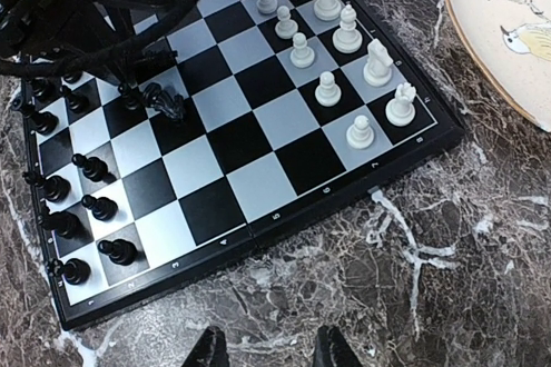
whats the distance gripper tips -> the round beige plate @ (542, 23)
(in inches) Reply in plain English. The Euclidean distance from the gripper fingertips to the round beige plate @ (542, 23) is 11.7 in.
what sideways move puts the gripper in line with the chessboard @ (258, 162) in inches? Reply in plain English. The left/right gap between the gripper fingers and the chessboard @ (258, 162) measures 0.3 in left.
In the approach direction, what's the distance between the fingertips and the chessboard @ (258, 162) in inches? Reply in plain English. Ignoring sideways offset, the chessboard @ (258, 162) is ahead of the fingertips along the gripper's pointing direction by 5.4 in.
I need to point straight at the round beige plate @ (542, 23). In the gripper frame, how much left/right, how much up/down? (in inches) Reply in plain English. The in-plane displacement from the gripper axis to the round beige plate @ (542, 23) amounts to 8.4 in right and 3.0 in up.
